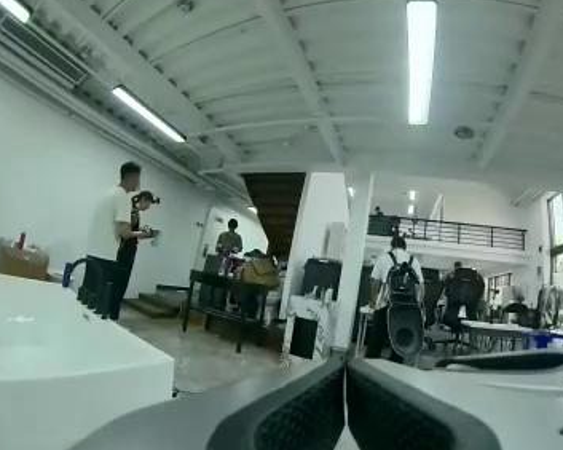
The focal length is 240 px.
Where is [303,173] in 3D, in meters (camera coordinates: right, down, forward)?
(0.370, -0.908, 4.164)

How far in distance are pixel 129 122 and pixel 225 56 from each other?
2557 mm

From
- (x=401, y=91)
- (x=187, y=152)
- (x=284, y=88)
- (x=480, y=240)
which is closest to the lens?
(x=401, y=91)

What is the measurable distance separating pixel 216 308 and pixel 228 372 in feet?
4.970

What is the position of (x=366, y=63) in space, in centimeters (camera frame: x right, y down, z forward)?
(71.6, -154.0, 192.9)

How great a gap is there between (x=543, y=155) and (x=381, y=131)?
2267mm

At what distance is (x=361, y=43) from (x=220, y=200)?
4.773 m

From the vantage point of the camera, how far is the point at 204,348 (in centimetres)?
292.8

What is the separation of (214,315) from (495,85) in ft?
14.635

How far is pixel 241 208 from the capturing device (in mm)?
6248

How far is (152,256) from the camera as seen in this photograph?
15.598 ft

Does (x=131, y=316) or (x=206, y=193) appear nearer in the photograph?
(x=131, y=316)

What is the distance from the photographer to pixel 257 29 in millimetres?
1911

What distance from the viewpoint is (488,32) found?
113.0 centimetres

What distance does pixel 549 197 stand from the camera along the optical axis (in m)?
4.563

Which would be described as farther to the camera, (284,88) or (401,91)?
(284,88)

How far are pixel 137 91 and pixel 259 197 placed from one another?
9.323ft

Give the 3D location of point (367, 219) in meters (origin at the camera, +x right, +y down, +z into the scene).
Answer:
(1.157, -0.083, 3.112)

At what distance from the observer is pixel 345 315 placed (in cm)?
288.8

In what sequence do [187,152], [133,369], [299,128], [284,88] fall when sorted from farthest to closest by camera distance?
[187,152]
[299,128]
[284,88]
[133,369]

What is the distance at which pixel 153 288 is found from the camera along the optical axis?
4854 millimetres

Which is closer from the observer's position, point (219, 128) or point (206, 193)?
point (219, 128)

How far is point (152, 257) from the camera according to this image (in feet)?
15.618
